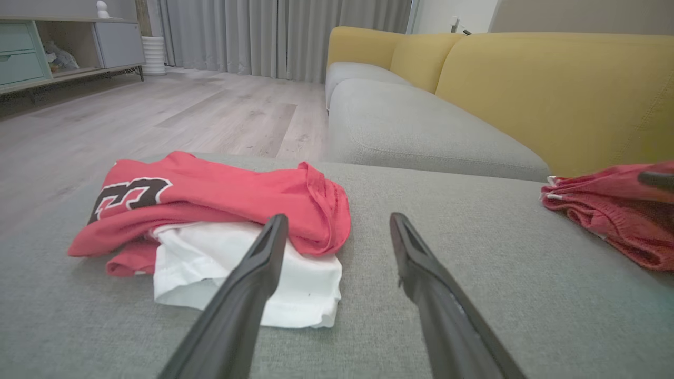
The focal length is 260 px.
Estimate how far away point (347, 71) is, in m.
1.818
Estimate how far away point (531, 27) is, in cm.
122.0
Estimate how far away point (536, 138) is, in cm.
77.6
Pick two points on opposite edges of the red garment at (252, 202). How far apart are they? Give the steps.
True span ≈ 21.3 cm
Opposite edges: (90, 220), (344, 192)
Span in pixels = √((344 - 90)² + (220 - 192)²) = 256 px
